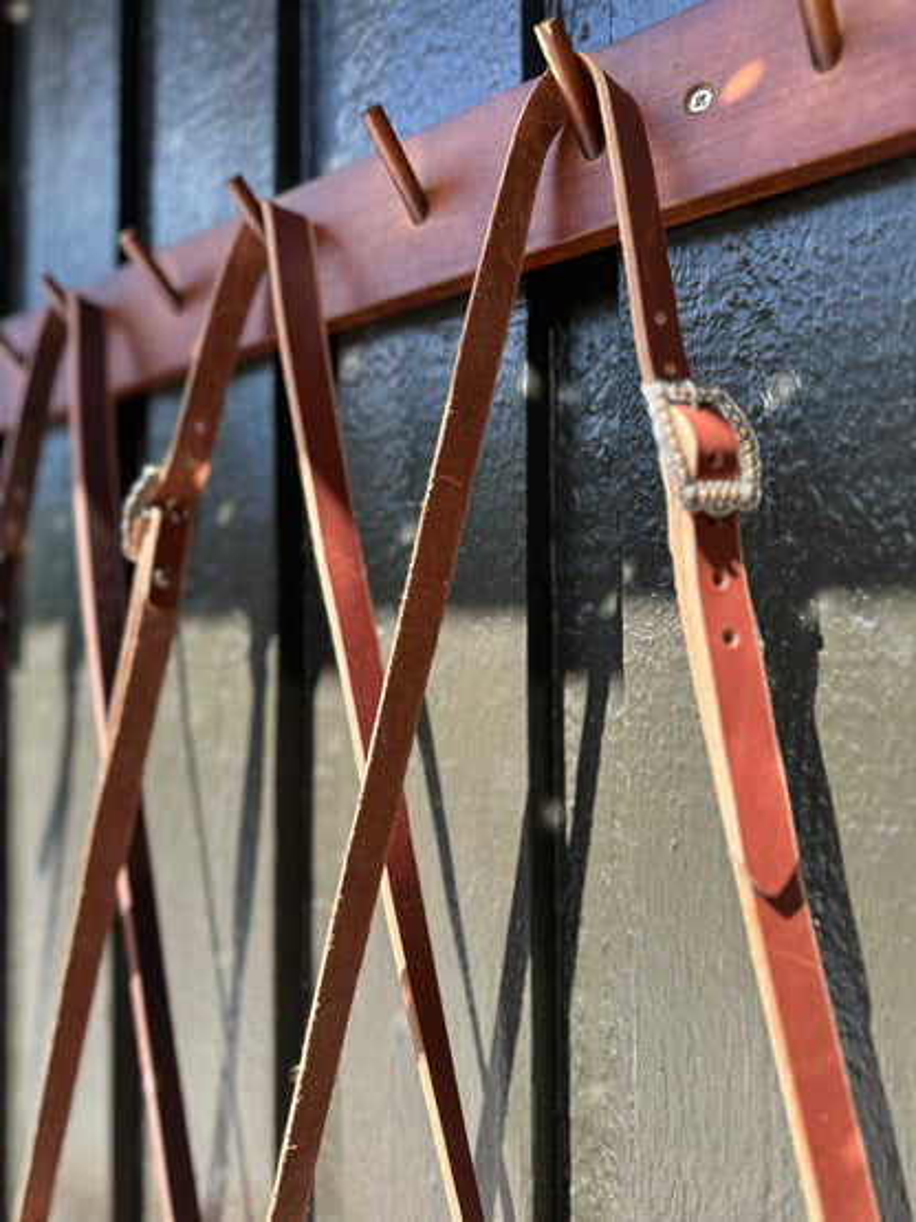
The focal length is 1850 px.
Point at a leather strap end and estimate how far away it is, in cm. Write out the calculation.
Pixel: (732, 666)
Edges: (688, 410), (771, 899)
Apparent size = √((771 - 688)² + (899 - 410)²) = 496 px
Actual size ≈ 15.1 cm
Distance = focal length × actual size / apparent size = 1850 × 15.1 / 496 = 56.3 cm
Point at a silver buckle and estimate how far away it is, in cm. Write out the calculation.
Pixel: (677, 459)
Edges: (666, 382), (740, 511)
Apparent size = √((740 - 666)² + (511 - 382)²) = 149 px
Actual size ≈ 4.6 cm
Distance = focal length × actual size / apparent size = 1850 × 4.6 / 149 = 57.1 cm
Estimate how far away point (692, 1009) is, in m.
0.632
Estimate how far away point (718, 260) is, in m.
0.639
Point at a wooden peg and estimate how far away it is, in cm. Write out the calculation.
Pixel: (571, 84)
Edges: (547, 20), (597, 155)
Apparent size = √((597 - 547)² + (155 - 20)²) = 144 px
Actual size ≈ 4.8 cm
Distance = focal length × actual size / apparent size = 1850 × 4.8 / 144 = 61.7 cm
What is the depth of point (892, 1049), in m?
0.587
